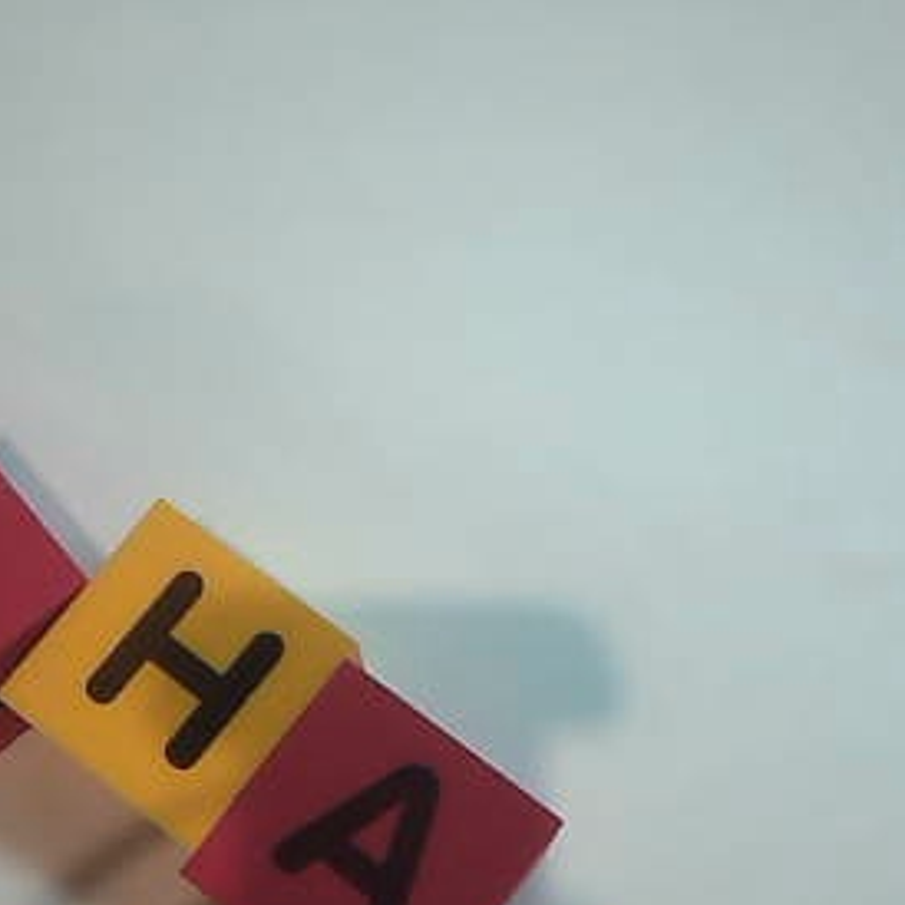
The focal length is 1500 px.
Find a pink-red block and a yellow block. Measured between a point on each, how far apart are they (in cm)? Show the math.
Pink-red block: pixel (378, 843), depth ≈ 27.2 cm
Yellow block: pixel (186, 658), depth ≈ 28.4 cm
Difference in the image plane ≈ 4.9 cm
Depth difference = 28.4 - 27.2 = 1.2 cm
Distance = sqrt(difference in the image plane^2 + depth difference^2) = sqrt(4.9^2 + 1.2^2) = 5.0 cm
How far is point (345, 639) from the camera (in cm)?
28.4
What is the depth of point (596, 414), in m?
0.35
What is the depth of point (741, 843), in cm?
31.6
